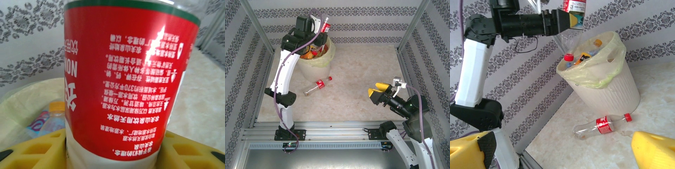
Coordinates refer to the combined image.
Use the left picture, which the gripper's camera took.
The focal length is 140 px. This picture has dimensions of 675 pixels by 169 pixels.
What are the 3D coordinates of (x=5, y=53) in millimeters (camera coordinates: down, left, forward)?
(-82, 271, 353)

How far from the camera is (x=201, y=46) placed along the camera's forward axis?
751 mm

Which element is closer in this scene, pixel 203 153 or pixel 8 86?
pixel 203 153

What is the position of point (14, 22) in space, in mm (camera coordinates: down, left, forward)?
(-144, 218, 311)

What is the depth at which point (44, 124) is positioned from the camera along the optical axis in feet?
0.805

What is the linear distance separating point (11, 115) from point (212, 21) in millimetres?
849

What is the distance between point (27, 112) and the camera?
0.965ft

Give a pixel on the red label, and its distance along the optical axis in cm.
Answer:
(123, 81), 4.5 cm

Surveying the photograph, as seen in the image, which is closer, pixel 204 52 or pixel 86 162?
pixel 86 162

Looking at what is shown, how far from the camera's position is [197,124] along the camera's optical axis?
504 mm

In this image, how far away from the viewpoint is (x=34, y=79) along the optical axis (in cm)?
45.6

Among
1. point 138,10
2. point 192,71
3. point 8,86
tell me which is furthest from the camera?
point 192,71

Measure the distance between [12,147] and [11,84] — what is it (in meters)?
0.452

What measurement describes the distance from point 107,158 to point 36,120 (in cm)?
26.5

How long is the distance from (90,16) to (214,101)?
0.667 meters

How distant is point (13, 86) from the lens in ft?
1.445

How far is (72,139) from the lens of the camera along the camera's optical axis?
0.064 m

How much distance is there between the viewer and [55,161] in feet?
0.218
